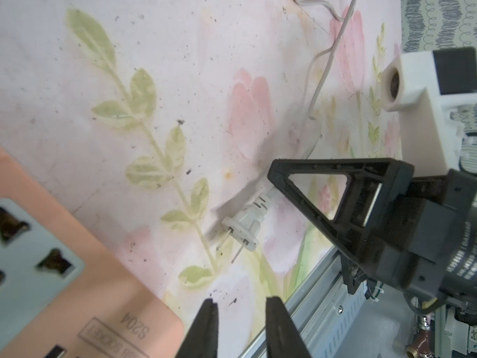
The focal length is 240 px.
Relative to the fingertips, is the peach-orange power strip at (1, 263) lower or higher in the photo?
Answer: Higher.
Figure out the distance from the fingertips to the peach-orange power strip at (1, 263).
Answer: Approx. 8.1cm.
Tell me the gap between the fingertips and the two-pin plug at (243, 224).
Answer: Approx. 7.9cm.
